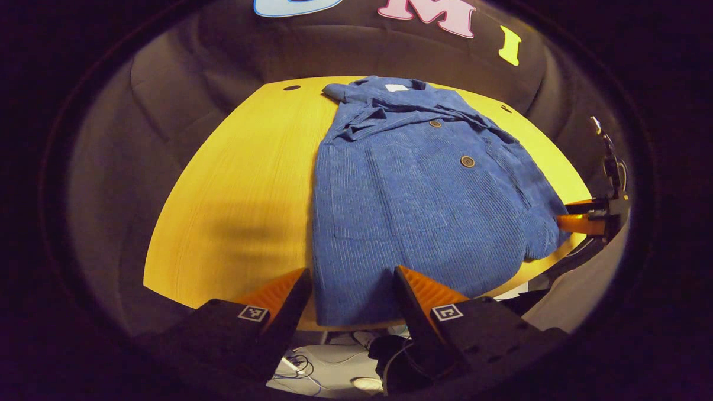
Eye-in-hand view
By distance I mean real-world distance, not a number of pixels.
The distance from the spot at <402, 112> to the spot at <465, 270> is 30.9 cm.
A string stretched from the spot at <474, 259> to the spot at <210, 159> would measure 43.1 cm.
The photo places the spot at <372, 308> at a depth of 13.5 cm.
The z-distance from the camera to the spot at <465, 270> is 14.8 cm.
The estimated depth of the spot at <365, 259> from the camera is 16.2 cm.
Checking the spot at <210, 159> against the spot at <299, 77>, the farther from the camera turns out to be the spot at <299, 77>.
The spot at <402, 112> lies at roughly 31.1 cm from the camera.
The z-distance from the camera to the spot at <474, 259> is 15.3 cm.
